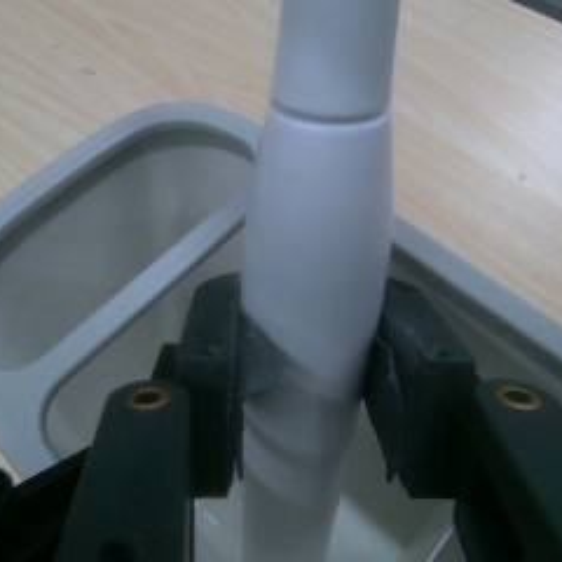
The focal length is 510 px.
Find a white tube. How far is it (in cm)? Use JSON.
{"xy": [319, 221], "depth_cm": 7.8}
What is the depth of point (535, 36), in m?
0.28
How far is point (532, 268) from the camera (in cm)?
22.0
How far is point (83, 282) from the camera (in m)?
0.12
